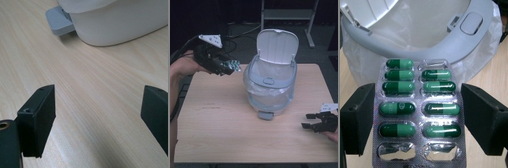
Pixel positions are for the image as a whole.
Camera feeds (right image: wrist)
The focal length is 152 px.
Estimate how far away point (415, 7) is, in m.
0.30
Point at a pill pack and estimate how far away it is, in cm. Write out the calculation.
Pixel: (418, 112)
Edge pixels: (373, 113), (463, 113)
Apparent size = 463 - 373 = 90 px
Real size: about 4.9 cm
Distance = focal length * real size / apparent size = 152 * 4.9 / 90 = 8.3 cm
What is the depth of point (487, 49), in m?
0.20
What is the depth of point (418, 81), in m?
0.09
